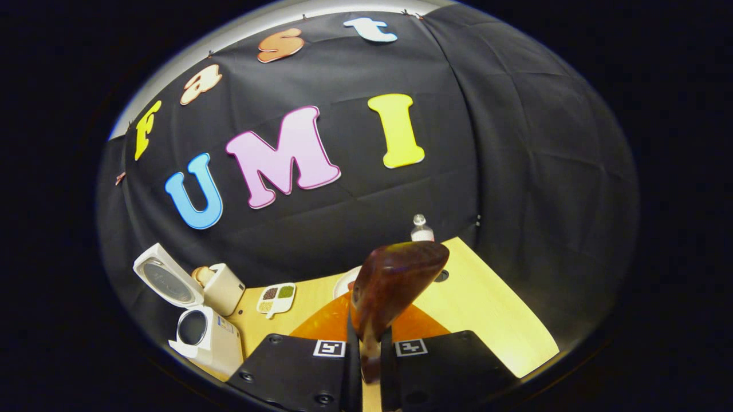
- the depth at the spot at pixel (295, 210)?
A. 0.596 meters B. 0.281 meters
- A
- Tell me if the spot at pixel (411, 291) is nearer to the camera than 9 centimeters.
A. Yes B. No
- A
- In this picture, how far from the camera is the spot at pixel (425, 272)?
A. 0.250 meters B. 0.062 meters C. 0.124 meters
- B
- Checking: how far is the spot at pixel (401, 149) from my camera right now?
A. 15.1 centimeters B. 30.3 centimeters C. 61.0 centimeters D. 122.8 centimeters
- C
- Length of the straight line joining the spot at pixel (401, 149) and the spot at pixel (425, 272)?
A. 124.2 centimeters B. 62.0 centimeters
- B
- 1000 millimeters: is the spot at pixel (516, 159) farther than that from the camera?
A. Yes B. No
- B
